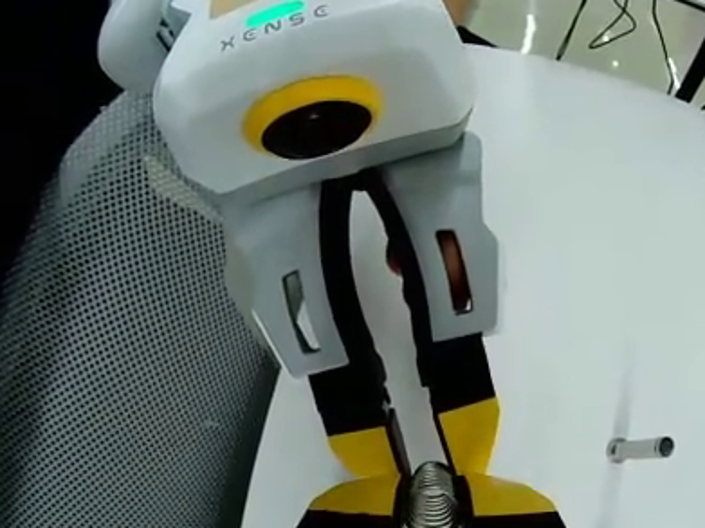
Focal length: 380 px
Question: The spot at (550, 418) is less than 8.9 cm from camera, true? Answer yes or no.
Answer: no

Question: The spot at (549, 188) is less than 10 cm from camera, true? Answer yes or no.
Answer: no

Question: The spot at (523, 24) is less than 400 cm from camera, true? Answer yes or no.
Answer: yes

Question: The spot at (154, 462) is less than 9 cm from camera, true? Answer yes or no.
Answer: no

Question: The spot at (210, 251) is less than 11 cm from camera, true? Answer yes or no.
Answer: no

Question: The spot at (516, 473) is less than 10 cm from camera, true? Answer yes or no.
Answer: no

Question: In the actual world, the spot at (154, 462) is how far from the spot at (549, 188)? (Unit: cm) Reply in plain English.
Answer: Approximately 34.5 cm.

